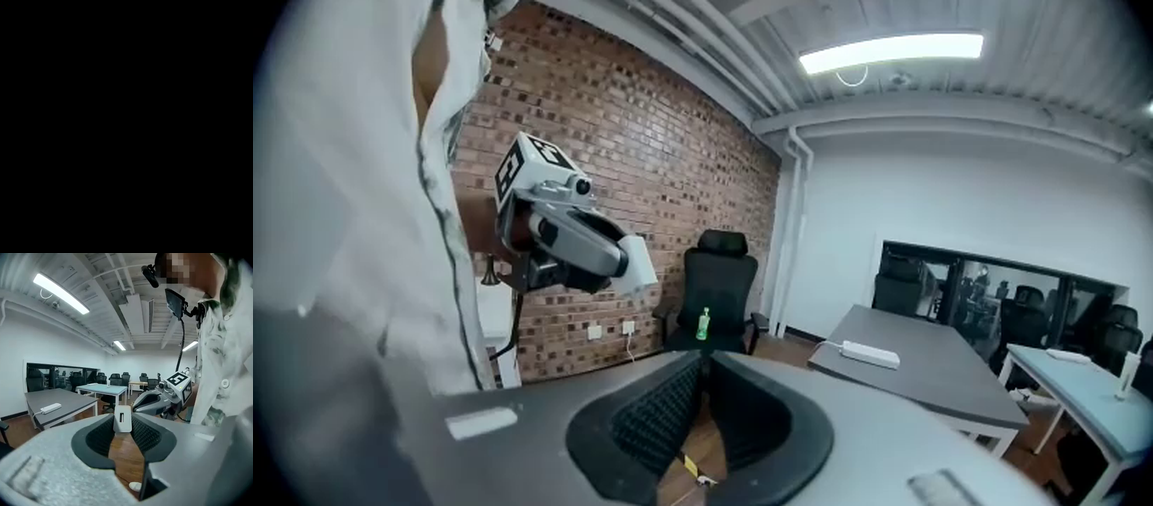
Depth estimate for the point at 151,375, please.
approximately 4.00 meters
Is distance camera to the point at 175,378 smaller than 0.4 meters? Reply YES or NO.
YES
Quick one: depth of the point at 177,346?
approximately 3.57 meters
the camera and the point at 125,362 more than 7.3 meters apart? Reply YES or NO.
NO
